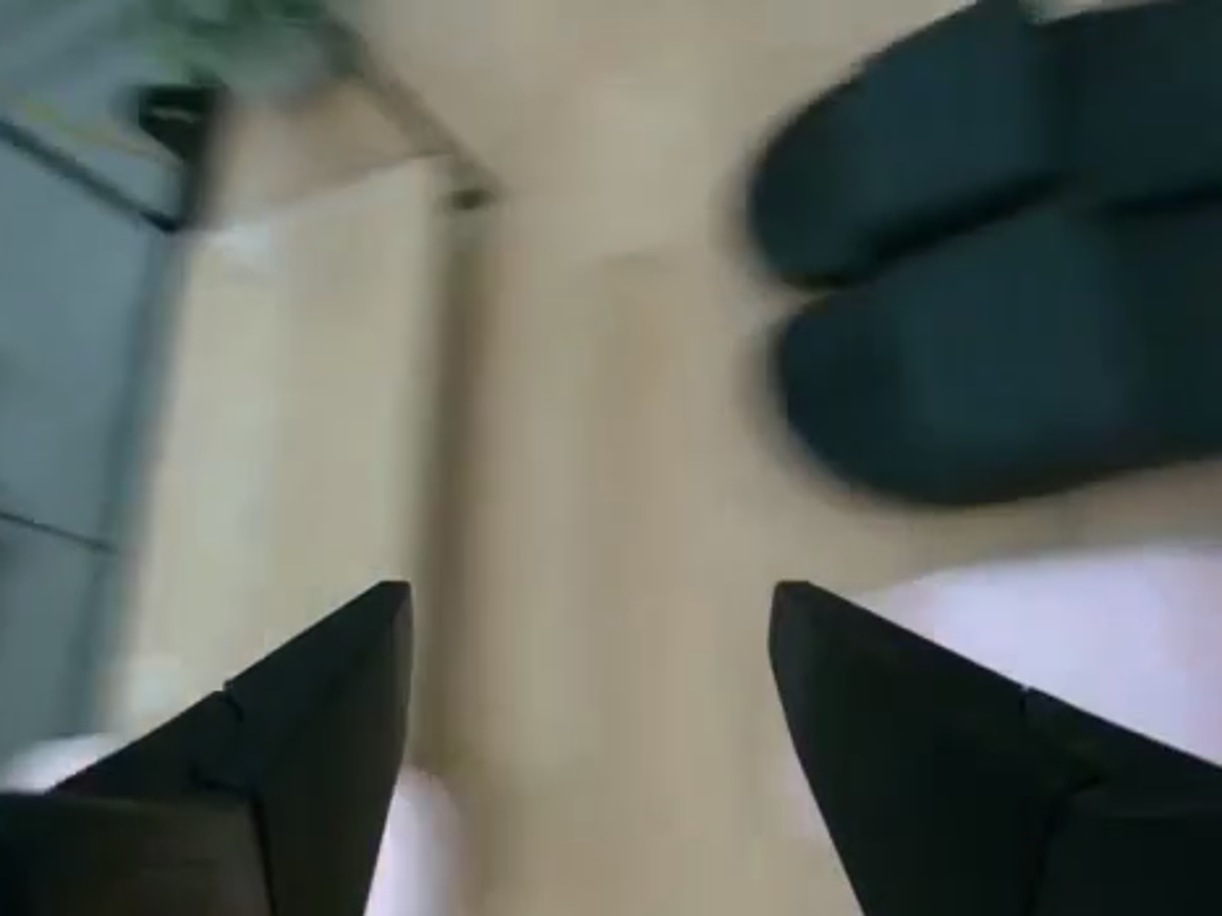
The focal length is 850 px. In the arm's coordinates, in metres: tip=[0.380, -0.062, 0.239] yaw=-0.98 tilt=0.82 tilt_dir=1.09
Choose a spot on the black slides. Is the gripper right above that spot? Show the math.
Black slides: pixel (1063, 263)
Spot straight below the gripper: (854, 732)
Gap right in the image ≈ 0.092 m
Gap up in the image ≈ 0.144 m
Image right, in the arm's axes = (cos(yaw), sin(yaw)) = (cos(-0.98), sin(-0.98)) = (0.557, -0.830)
Image up, in the arm's axes = (-sin(yaw), cos(yaw)) = (0.830, 0.557)
Move = gap right · image right + gap up · image up = 0.092 · (0.557, -0.830) + 0.144 · (0.830, 0.557) = (0.171, 0.004) m
New position = tip + move = (0.380, -0.062) + (0.171, 0.004) = (0.551, -0.058) m
Length of the move = √(0.171² + 0.004²) = 0.171 m
Lined up (within 0.02 m)? 0.171 ≥ 0.02, so no
